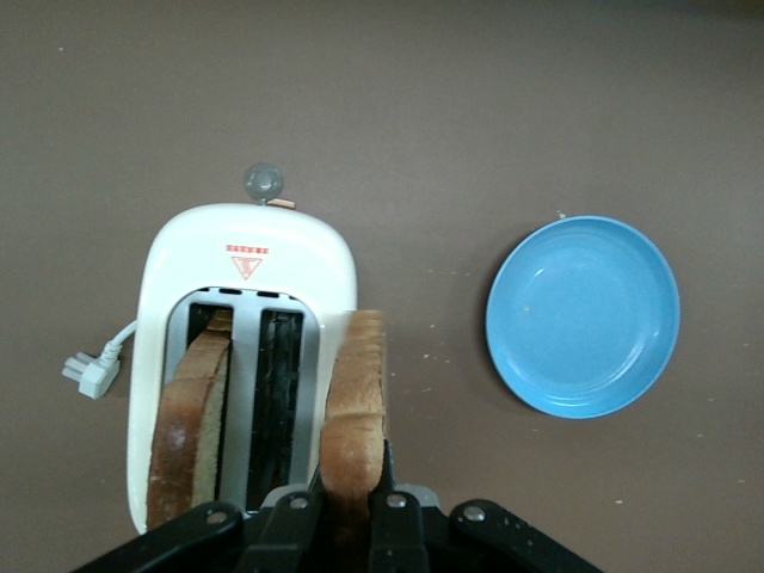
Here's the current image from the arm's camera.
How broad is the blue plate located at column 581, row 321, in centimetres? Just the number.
19.5
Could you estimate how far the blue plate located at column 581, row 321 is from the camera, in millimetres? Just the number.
463
